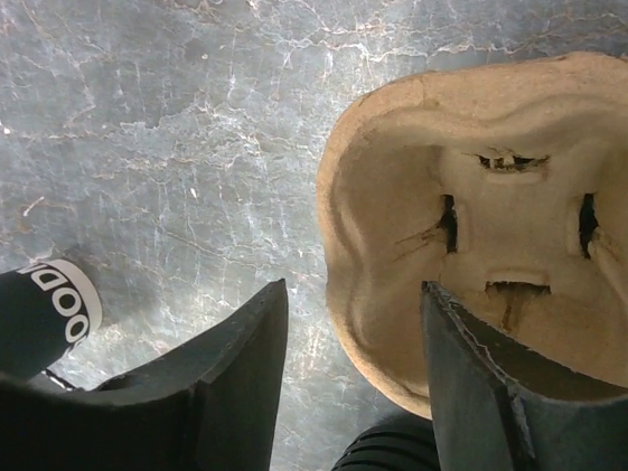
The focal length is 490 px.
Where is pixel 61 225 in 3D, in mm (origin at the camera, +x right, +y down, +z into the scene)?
(-176, -7, 356)

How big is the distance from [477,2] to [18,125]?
1.000 ft

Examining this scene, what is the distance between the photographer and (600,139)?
117mm

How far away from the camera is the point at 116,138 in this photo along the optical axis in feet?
0.975

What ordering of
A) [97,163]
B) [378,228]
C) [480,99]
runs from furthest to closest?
1. [97,163]
2. [378,228]
3. [480,99]

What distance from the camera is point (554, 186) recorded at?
0.471ft

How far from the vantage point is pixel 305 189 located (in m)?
0.243

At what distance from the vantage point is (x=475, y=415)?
78 mm

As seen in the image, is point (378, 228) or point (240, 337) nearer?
point (240, 337)

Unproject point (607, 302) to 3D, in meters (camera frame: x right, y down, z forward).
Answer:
(0.090, 0.021, 0.140)

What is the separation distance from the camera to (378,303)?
15.4cm

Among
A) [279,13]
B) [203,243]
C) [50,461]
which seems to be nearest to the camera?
[50,461]

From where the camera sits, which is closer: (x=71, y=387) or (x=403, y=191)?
(x=403, y=191)

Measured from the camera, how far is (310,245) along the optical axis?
253 mm

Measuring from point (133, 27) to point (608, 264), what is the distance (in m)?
0.250

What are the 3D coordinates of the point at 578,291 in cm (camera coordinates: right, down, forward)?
(8.6, 1.8, 15.0)

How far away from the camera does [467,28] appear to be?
181 millimetres

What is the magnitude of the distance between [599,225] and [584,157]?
0.96 inches

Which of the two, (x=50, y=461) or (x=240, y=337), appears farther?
(x=240, y=337)

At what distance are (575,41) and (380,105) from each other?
0.314 ft

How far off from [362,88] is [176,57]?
10.5 centimetres

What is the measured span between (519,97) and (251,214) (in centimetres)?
17.9

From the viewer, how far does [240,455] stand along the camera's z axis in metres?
0.090
